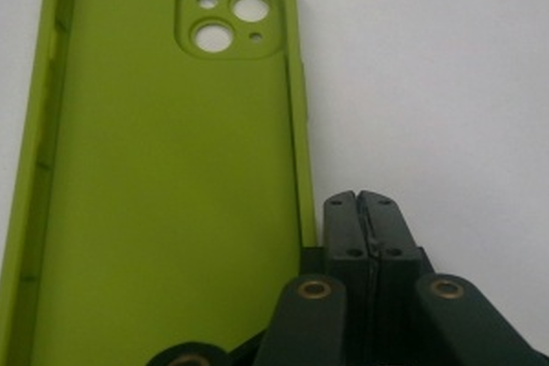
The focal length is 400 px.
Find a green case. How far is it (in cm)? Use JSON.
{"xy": [163, 222], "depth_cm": 9.9}
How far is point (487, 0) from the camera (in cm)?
15.7
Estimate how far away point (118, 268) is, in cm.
9.3
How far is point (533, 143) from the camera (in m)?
0.137
